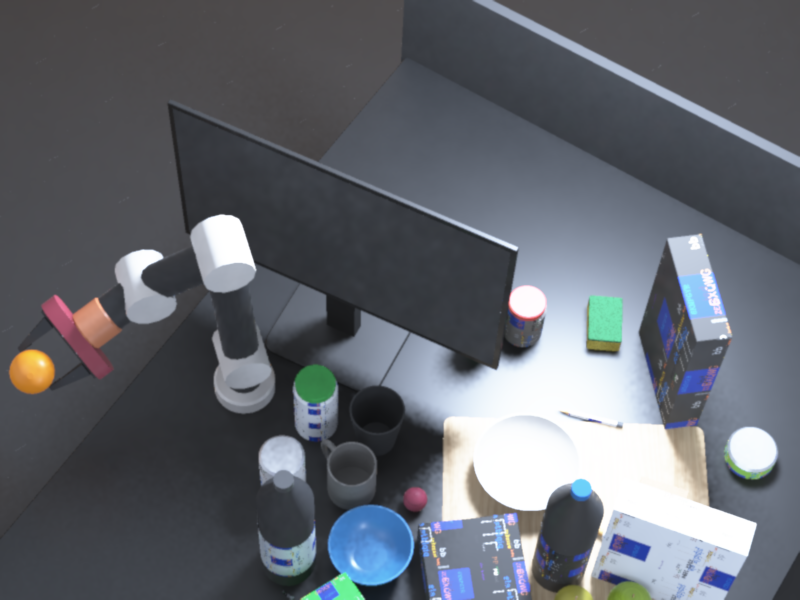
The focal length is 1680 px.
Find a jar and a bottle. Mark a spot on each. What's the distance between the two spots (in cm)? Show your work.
Jar: at (316, 403), depth ≈ 272.6 cm
Bottle: at (286, 528), depth ≈ 251.1 cm
Gap across the image ≈ 17.7 cm
Depth gap = 272.6 - 251.1 = 21.5 cm
Straight-line distance = sqrt(gap across the image^2 + depth gap^2) = sqrt(17.7^2 + 21.5^2) = 27.8 cm
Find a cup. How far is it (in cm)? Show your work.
Pixel: (377, 417)
Opposite edges: (364, 444), (385, 387)
Size in pixels = sqrt((385 - 364)^2 + (444 - 387)^2) = 61 px
Real size ≈ 10.1 cm
Depth = focal length * real size / size in pixels = 1680 * 10.1 / 61 = 278.2 cm
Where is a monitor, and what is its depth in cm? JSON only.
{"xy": [345, 254], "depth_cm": 270.4}
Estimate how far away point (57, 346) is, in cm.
372.3
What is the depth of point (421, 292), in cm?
268.8
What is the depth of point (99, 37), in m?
4.179
